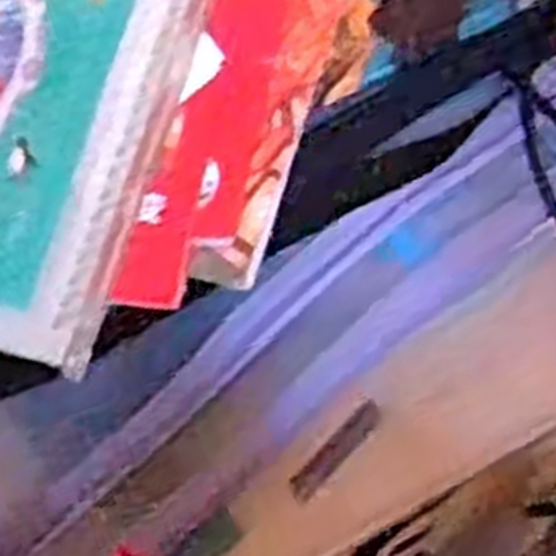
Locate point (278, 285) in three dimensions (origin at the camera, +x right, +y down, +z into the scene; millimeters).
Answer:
(0, 3, 587)

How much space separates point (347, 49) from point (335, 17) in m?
0.017

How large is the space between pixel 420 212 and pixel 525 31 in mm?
88

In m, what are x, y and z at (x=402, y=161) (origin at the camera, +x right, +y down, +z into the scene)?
(0.055, -0.051, 0.587)

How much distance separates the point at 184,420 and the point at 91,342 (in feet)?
0.265

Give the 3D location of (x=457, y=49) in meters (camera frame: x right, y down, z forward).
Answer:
(0.076, -0.096, 0.572)

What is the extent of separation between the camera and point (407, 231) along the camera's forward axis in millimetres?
596

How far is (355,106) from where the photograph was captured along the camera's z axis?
22.57 inches

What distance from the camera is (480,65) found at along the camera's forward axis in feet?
1.890

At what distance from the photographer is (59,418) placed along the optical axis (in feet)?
1.881

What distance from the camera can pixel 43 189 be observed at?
20.45 inches

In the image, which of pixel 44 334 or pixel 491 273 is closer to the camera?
pixel 44 334

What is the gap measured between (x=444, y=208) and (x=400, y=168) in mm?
28

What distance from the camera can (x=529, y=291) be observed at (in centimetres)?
60.5

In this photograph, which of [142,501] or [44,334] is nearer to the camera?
[44,334]

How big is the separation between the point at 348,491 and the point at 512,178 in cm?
16.0

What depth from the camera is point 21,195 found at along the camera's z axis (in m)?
0.520

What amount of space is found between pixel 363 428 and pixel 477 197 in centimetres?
11.7

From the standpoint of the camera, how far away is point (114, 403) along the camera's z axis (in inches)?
22.61

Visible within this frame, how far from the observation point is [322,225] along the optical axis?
0.587 metres
